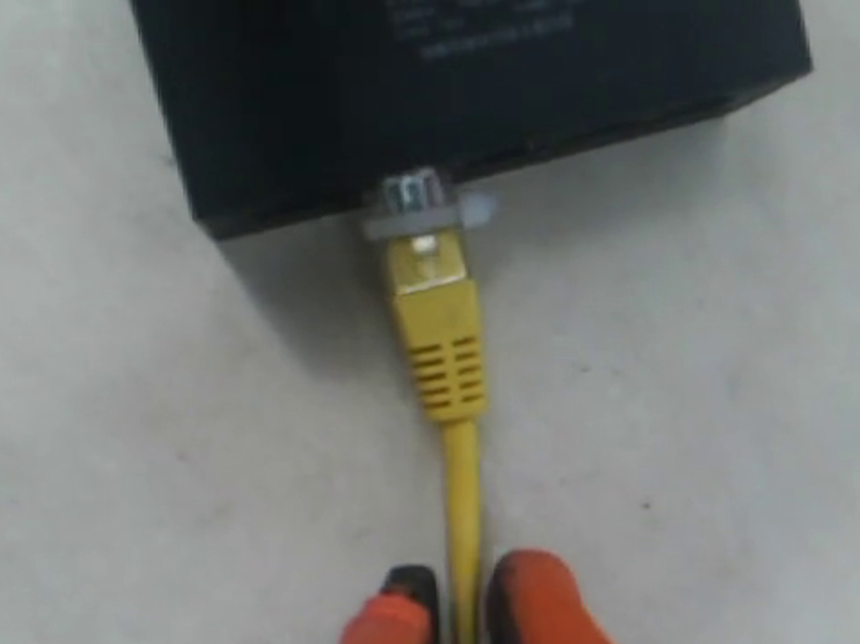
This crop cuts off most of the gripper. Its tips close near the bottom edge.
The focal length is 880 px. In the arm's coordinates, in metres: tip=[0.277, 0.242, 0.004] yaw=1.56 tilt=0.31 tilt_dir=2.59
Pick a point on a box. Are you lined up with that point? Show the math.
Box: pixel (465, 92)
Spot straight below the gripper: (468, 630)
Offset right in the picture ≈ -0.005 m
Offset up in the picture ≈ 0.071 m
Picture right, in the arm's axes = (cos(yaw), sin(yaw)) = (cos(1.56), sin(1.56)) = (0.011, 1.000)
Picture up, in the arm's axes = (-sin(yaw), cos(yaw)) = (-1.000, 0.011)
Move = offset right × picture right + offset up × picture up = -0.005 × (0.011, 1.000) + 0.071 × (-1.000, 0.011) = (-0.071, -0.004) m
New position = tip + move = (0.277, 0.242) + (-0.071, -0.004) = (0.206, 0.238) m
Distance to move = √((-0.071)² + (-0.004)²) = 0.071 m
Lined up (within 0.02 m)? 0.071 ≥ 0.02, so no
